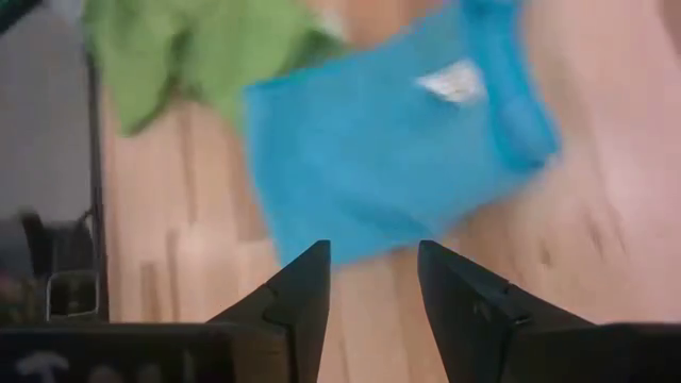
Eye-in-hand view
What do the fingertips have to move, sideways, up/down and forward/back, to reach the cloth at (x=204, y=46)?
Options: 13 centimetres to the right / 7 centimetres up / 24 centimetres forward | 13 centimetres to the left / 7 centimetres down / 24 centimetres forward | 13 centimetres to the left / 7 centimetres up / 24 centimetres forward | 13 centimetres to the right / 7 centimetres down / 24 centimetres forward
13 centimetres to the left / 7 centimetres up / 24 centimetres forward
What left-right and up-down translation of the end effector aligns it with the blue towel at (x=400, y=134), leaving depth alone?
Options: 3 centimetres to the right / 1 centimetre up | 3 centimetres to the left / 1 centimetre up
3 centimetres to the right / 1 centimetre up
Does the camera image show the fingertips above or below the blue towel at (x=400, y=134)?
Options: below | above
below
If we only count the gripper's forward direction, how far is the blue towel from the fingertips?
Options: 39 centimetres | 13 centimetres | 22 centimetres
13 centimetres
